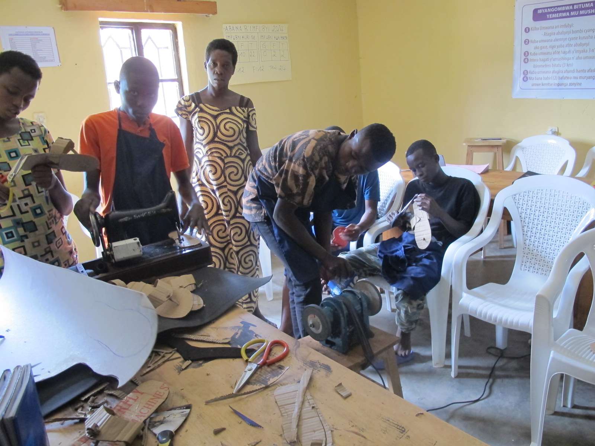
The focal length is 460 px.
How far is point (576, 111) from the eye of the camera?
3.86 m

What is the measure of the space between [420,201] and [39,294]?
69.1 inches

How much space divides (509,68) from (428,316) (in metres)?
2.63

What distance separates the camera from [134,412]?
38.8 inches

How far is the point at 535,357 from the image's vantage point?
69.1 inches

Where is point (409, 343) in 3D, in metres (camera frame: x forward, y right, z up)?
(2.45, 0.60, -0.64)

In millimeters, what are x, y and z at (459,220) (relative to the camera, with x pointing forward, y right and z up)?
(2447, 865, 13)

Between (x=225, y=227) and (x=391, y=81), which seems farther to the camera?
(x=391, y=81)

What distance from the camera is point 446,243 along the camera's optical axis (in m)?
2.47

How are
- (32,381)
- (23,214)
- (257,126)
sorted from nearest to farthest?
1. (32,381)
2. (23,214)
3. (257,126)

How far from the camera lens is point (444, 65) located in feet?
15.0

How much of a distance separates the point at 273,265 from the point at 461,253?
6.64 ft

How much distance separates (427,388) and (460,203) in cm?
97

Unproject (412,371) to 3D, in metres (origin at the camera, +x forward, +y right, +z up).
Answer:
(2.35, 0.59, -0.76)

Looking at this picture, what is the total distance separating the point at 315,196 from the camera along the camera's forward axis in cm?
183

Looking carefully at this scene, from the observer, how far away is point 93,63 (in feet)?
11.0

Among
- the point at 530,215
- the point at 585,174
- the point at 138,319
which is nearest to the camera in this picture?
the point at 138,319

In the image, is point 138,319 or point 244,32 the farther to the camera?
point 244,32

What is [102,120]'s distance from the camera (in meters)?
1.81

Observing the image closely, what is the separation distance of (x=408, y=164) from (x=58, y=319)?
188 cm

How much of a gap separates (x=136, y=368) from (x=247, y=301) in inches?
55.3

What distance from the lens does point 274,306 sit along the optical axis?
3.20 m

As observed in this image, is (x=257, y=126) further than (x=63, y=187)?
Yes
